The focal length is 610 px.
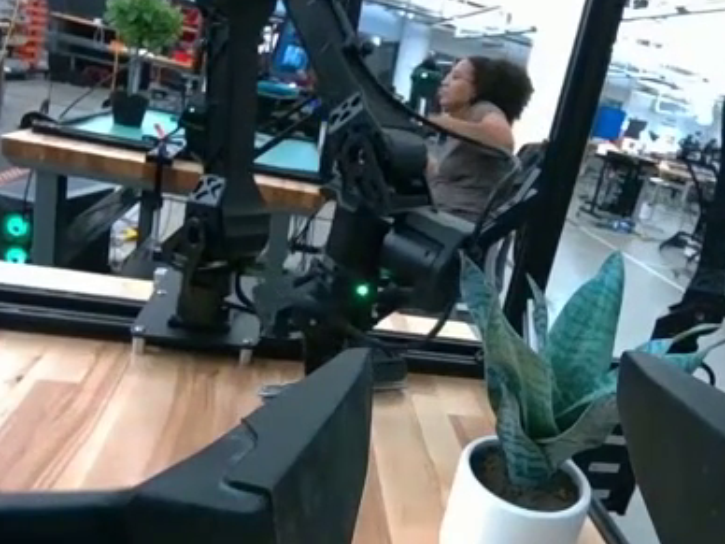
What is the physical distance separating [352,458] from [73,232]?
6.637 feet

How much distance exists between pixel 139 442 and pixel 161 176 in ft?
4.028

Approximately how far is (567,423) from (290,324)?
36.0cm

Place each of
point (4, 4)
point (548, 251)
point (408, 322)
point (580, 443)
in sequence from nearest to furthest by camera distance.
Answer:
point (580, 443) → point (548, 251) → point (408, 322) → point (4, 4)

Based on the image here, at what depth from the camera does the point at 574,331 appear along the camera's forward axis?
0.448 m

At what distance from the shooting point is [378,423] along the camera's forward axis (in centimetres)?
61.0

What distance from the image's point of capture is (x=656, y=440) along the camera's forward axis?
8.5 centimetres

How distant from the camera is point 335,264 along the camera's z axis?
1.967ft

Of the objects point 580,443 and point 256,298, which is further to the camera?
point 256,298

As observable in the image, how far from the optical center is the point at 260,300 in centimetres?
69.8

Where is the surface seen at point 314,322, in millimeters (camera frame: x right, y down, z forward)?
(-45, 50, 618)

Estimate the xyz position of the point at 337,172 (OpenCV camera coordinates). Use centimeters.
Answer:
(-2.2, -9.5, 59.3)

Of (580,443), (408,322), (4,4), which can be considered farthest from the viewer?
(4,4)

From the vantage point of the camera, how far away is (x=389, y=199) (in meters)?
0.571

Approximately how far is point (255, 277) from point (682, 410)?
641 mm

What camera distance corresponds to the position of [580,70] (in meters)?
0.626

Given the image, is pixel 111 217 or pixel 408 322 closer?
pixel 408 322

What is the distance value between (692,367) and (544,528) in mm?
149

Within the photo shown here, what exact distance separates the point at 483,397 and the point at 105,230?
1964mm

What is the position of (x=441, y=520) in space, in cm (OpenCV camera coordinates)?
(6.4, 20.1, 48.3)

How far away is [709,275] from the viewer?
704 millimetres

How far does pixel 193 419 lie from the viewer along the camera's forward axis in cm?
56.9

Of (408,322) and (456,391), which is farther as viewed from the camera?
(408,322)
